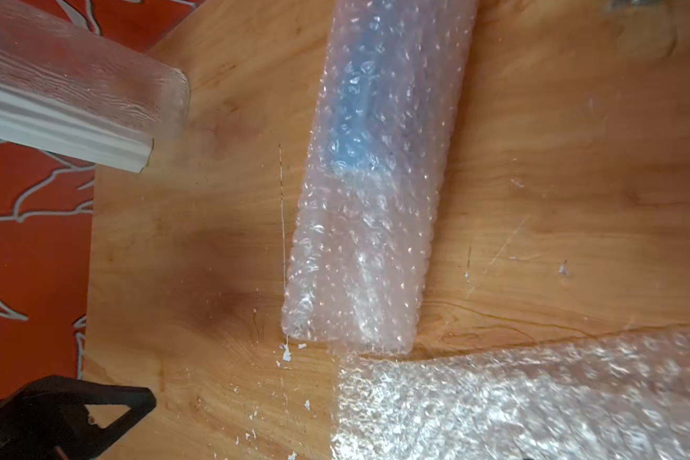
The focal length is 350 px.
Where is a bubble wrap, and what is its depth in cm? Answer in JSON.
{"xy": [398, 45], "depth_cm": 17.8}
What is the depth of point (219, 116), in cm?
39.3
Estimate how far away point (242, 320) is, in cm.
34.3
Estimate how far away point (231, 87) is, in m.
0.383
